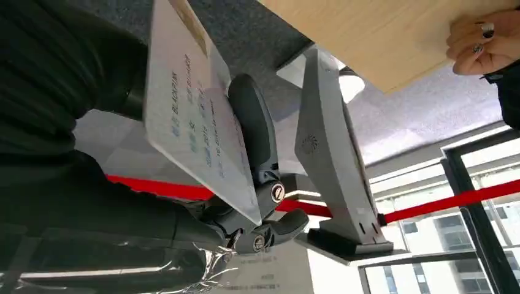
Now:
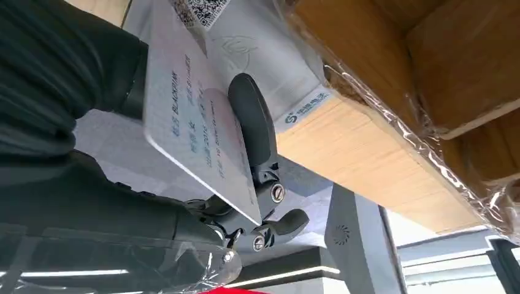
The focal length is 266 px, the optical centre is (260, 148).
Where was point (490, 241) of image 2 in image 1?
[444, 151]
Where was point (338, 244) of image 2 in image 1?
[308, 153]
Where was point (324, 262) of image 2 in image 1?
[299, 186]
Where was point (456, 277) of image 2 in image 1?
[415, 187]
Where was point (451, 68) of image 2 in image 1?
out of view
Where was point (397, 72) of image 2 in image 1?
out of view
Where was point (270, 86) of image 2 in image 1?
out of view
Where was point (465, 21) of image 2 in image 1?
out of view
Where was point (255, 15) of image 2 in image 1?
out of view
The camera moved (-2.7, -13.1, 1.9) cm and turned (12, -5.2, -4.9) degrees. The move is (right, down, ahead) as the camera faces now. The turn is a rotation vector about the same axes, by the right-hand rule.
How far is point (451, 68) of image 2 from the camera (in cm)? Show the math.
Same point in image 1: out of view, so can't triangulate
Depth by eye ~ 8.2 cm
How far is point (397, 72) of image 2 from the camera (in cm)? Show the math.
Same point in image 1: out of view, so can't triangulate
Depth by eye ~ 8.7 cm
